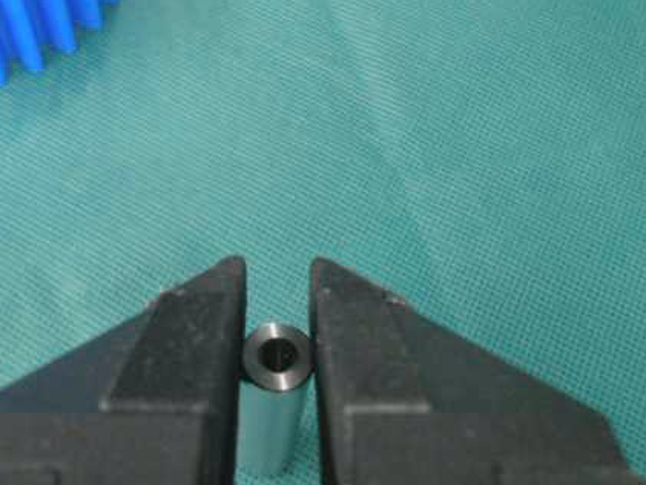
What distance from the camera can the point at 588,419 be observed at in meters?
0.096

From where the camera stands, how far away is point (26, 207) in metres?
0.223

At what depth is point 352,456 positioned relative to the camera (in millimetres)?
93

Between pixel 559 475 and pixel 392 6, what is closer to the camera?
pixel 559 475

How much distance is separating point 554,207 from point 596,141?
2.2 cm

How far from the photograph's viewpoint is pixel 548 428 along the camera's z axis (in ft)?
0.307

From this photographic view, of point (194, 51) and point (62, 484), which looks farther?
point (194, 51)

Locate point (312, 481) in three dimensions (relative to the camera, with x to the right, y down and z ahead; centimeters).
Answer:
(-0.2, 4.7, 19.6)

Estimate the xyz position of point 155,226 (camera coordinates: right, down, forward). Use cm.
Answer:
(-3.7, -0.4, 22.2)

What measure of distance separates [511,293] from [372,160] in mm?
45

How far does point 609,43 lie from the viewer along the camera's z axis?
25.4cm

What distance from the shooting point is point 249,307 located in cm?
21.4

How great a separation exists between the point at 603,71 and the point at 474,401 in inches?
6.69

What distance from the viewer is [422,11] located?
257 millimetres

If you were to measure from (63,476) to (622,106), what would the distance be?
19.5cm

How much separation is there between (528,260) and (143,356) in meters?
0.132

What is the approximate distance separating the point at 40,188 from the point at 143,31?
5.1 centimetres

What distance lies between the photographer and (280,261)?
0.219m

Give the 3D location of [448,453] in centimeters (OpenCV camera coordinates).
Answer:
(1.1, 1.9, 8.9)

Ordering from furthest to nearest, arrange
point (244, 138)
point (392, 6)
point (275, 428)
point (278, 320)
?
point (392, 6)
point (244, 138)
point (278, 320)
point (275, 428)

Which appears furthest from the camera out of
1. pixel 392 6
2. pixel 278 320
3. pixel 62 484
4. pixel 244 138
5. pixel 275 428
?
pixel 392 6

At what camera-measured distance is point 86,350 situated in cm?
10.9
